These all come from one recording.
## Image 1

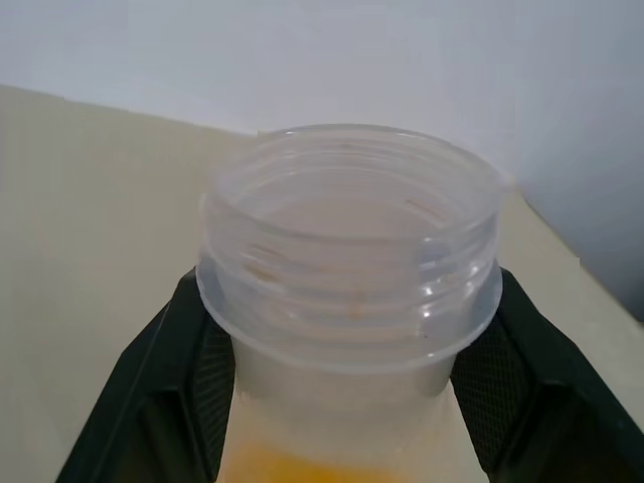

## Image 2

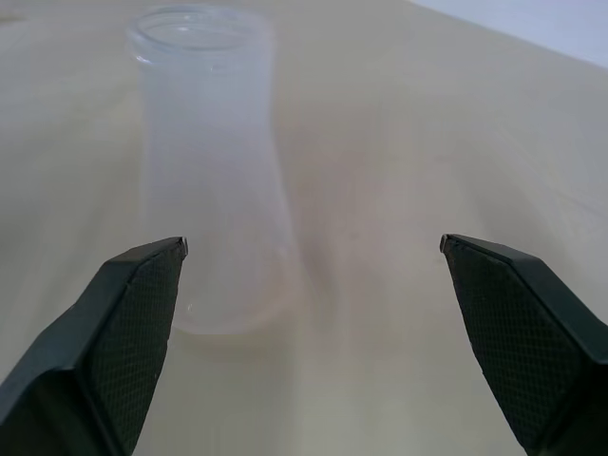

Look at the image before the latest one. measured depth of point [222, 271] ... 2.7 inches
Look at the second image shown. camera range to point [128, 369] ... 2.6 inches
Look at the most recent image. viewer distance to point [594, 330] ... 2.3 inches
